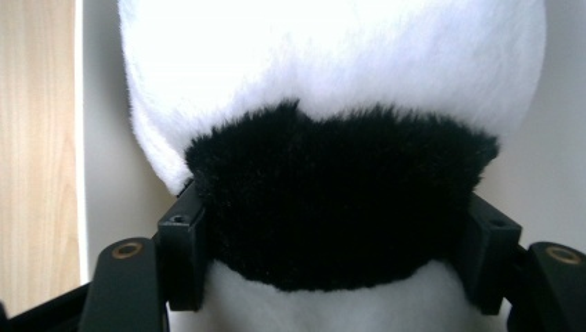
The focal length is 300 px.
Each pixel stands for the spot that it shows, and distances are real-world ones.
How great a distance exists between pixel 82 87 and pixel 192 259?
0.27 meters

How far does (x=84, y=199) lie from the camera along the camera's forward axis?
0.25 m

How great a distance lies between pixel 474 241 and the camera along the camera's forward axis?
0.234ft

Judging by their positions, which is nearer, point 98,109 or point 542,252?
point 542,252

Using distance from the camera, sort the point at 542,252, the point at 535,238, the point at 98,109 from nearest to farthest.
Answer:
the point at 542,252
the point at 535,238
the point at 98,109

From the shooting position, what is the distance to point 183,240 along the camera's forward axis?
6.9 cm

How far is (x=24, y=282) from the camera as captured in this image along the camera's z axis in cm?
24.0

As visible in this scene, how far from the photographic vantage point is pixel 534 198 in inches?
9.29

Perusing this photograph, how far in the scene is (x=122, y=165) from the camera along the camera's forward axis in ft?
0.82

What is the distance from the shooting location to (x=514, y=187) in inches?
9.35

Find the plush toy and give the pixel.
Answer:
[332, 104]

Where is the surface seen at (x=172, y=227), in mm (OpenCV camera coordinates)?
(-27, 14, 68)

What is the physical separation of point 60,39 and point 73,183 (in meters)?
0.13

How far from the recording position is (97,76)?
262 mm

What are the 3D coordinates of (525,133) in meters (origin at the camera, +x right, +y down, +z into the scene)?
(0.190, -0.027, 0.243)

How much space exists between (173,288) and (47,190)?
25.1 centimetres

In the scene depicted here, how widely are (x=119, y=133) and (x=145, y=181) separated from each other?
0.159ft

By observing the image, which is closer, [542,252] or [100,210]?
[542,252]
